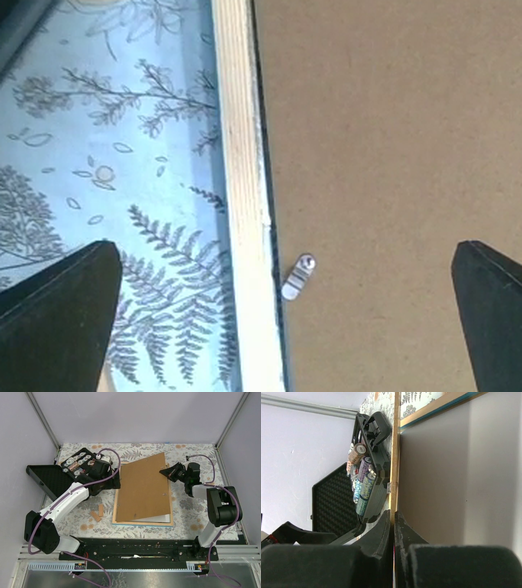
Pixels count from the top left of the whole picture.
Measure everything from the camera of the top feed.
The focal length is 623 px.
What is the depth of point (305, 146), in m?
0.27
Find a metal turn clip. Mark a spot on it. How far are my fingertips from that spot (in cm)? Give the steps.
Where the fingertips would meet: at (289, 247), depth ≈ 14.9 cm
Metal turn clip: at (300, 275), depth ≈ 28.3 cm
Forward = object depth − fingertip depth = 28.3 − 14.9 = 13.4 cm
Right of the fingertips ≈ 0.3 cm
Down from the fingertips ≈ 3.0 cm
Distance = √(forward² + right² + down²) = √(13.4² + 0.3² + 3.0²) = 13.7 cm
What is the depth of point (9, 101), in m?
0.27
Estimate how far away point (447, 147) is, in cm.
26.8
